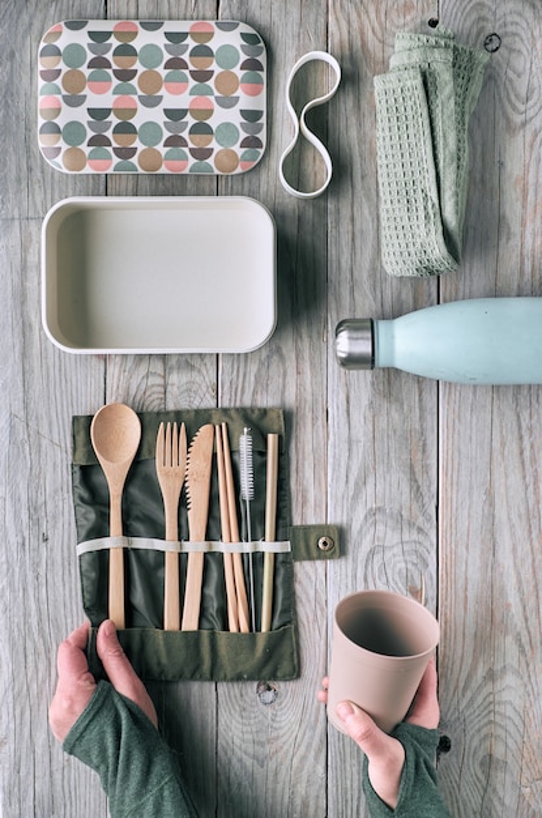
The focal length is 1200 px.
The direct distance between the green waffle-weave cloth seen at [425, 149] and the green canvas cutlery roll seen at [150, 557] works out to 41 cm.
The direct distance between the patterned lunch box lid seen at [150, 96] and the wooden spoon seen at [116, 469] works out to 32 cm.
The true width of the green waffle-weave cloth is 7 cm.
